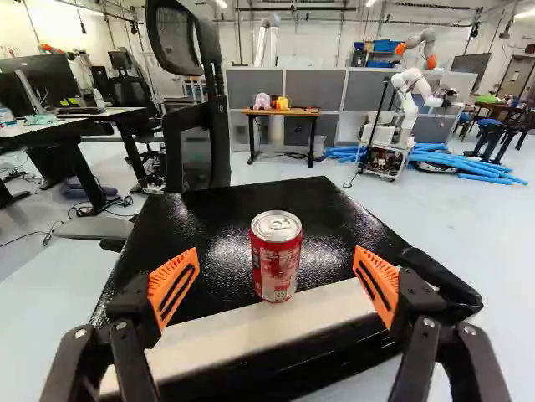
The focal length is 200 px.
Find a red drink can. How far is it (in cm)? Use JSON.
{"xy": [275, 260], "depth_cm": 20.9}
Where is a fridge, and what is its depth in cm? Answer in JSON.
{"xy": [234, 209], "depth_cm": 43.4}
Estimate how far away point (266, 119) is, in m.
3.15
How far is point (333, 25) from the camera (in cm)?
558.6
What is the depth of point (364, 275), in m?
0.16
